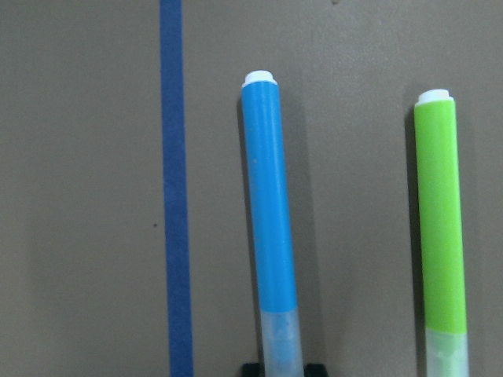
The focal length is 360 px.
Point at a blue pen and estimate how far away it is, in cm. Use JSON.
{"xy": [261, 90], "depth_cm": 14.7}
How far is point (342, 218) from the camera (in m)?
0.157
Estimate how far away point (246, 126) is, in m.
0.151
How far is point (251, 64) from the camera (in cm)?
16.2
